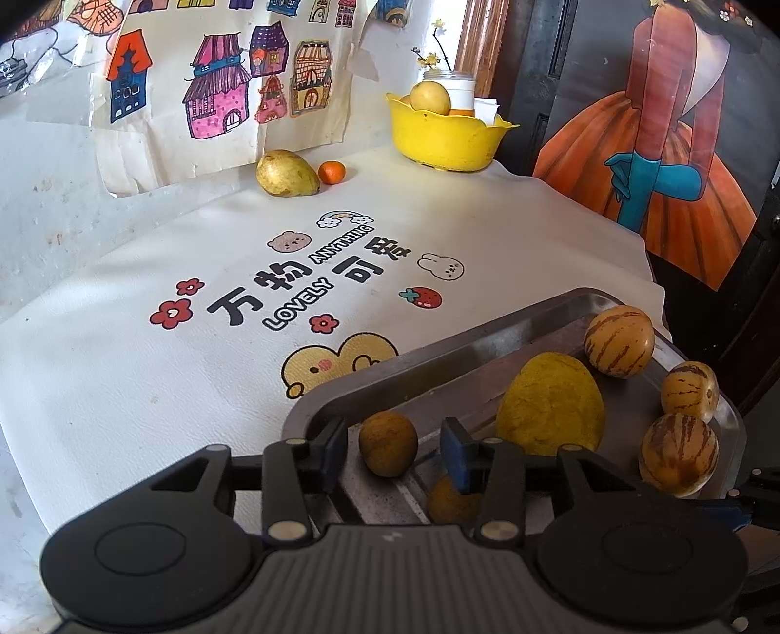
toward the yellow bowl located at (442, 142), the camera-relative depth direction for the yellow-green fruit located at (551, 406): farther
the metal tray located at (461, 375) is the destination; in depth from the camera, the small orange fruit located at (331, 172) goes closer
to get centred horizontally in the frame, the yellow-green fruit located at (551, 406) needs to go left.
